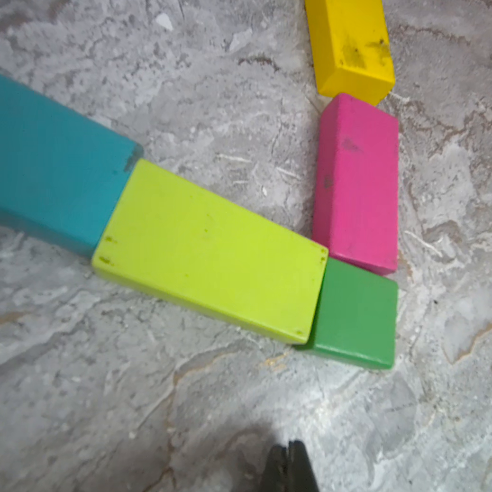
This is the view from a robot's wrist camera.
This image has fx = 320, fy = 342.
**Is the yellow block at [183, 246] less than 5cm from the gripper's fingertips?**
nope

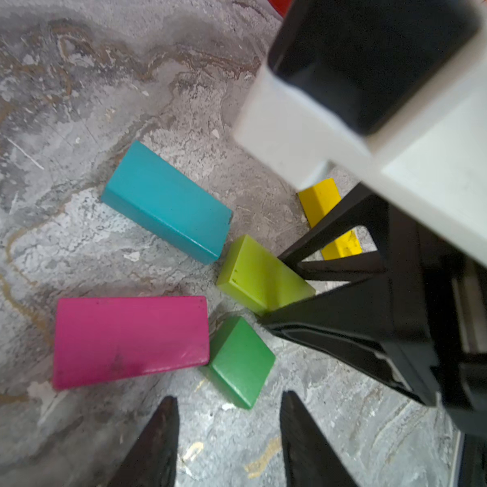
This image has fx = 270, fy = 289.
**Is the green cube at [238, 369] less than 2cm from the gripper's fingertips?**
nope

